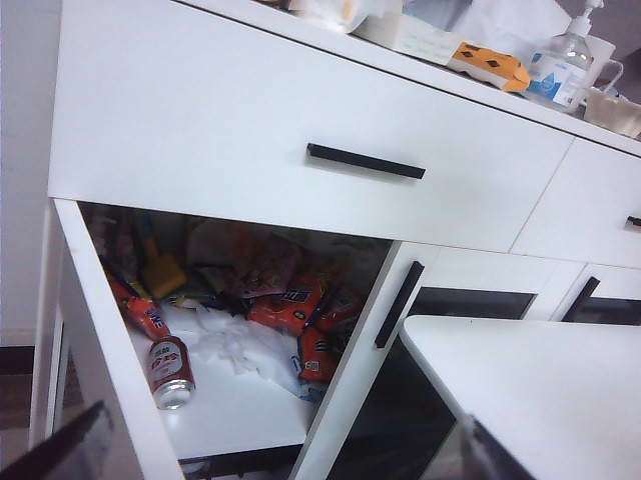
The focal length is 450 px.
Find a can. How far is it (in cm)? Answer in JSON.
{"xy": [172, 385], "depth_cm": 70.9}
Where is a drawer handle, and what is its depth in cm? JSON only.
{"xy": [316, 150], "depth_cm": 46.2}
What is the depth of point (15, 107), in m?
0.952
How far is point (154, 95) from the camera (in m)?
0.391
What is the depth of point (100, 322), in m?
0.295
